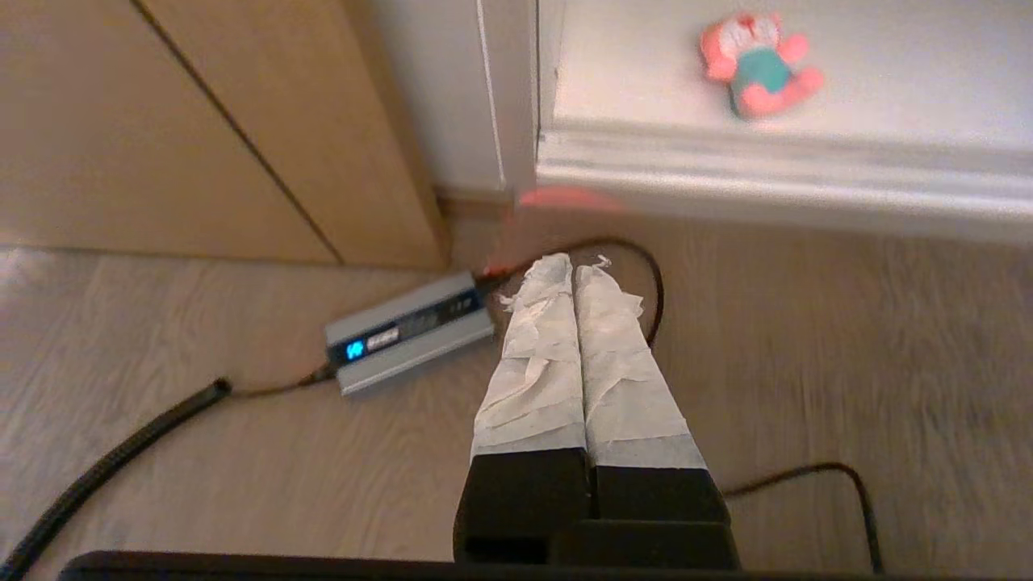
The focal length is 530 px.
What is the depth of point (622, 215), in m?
0.80
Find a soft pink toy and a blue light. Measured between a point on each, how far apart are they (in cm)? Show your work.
Soft pink toy: pixel (747, 53), depth ≈ 72.3 cm
Blue light: pixel (353, 349), depth ≈ 68.0 cm
Gap in the image plane ≈ 67.0 cm
Depth gap = 72.3 - 68.0 = 4.3 cm
Straight-line distance = √(gap in the image plane² + depth gap²) = √(67.0² + 4.3²) = 67.1 cm
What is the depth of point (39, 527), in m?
0.66
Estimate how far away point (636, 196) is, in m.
0.77
